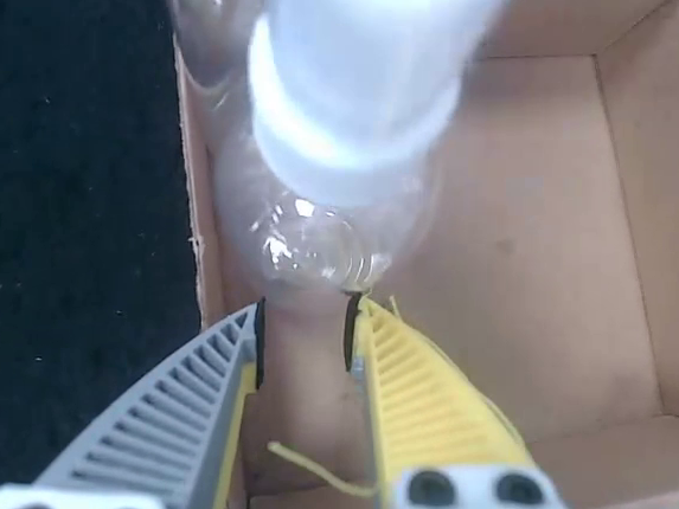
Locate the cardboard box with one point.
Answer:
(549, 242)

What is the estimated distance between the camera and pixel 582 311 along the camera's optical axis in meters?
0.200

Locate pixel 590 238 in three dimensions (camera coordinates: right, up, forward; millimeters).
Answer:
(94, 6, 206)

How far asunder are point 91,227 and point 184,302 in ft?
0.128

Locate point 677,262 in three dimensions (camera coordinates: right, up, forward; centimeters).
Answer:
(11.5, -0.3, 18.8)

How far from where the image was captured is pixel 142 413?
0.308ft

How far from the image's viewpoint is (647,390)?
0.200 metres

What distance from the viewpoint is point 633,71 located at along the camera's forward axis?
196 mm

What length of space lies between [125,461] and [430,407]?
2.07 inches

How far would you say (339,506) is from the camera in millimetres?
162

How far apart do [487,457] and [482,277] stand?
0.378 ft

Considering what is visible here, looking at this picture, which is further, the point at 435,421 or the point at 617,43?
the point at 617,43

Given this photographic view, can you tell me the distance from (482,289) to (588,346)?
43mm

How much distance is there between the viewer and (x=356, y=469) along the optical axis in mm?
179

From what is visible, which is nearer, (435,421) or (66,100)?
(435,421)

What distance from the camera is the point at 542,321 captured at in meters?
0.197

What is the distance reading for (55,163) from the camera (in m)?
0.177

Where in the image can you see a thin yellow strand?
[316, 469]

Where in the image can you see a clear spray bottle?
[337, 207]
